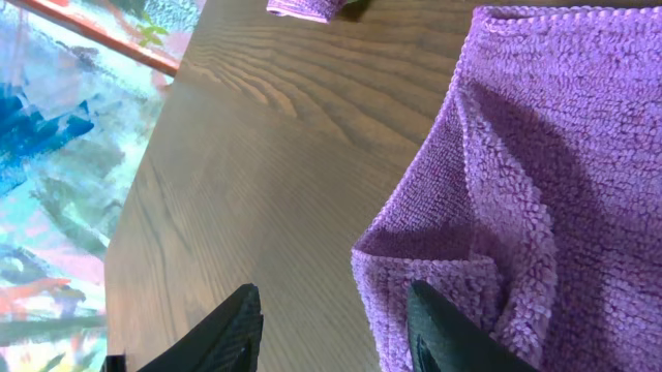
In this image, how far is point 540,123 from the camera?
0.115 metres

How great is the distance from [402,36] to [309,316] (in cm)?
18.2

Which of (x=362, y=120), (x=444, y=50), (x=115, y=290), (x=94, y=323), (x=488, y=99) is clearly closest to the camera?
(x=488, y=99)

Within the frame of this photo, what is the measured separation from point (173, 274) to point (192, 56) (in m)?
0.412

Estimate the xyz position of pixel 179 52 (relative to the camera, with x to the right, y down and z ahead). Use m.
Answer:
(-0.388, -0.346, 0.871)

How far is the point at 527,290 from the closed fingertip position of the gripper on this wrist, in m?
0.058

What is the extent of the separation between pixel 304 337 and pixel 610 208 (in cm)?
16.6

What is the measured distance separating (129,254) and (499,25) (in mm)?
641

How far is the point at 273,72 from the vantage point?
33.4 cm

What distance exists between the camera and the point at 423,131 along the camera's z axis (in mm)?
177

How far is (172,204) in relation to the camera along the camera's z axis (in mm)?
469

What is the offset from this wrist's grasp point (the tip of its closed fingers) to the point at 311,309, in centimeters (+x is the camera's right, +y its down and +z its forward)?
(-1.0, 4.1, 10.9)

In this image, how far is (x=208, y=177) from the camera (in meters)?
0.390

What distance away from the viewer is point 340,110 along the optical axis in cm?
23.5

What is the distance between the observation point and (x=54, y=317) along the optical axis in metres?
1.121

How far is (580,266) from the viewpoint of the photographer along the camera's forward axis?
10.1 cm

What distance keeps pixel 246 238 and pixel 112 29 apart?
798mm

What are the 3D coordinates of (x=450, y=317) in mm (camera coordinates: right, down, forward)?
(26, 28, 70)

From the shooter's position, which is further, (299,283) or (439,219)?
(299,283)

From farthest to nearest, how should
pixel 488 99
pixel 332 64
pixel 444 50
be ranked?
pixel 332 64 → pixel 444 50 → pixel 488 99

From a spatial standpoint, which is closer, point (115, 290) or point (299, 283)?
point (299, 283)

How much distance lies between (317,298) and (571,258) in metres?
0.138

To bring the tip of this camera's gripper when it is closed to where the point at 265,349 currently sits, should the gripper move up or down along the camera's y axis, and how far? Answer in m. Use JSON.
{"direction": "down", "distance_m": 0.078}

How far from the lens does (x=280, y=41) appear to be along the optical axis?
0.341 m

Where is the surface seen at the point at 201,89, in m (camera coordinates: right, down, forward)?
(-0.193, -0.145, 0.508)

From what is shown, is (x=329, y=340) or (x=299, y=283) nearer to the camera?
(x=329, y=340)

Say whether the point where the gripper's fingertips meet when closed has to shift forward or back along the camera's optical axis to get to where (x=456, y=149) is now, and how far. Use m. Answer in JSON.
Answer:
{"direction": "forward", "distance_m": 0.033}
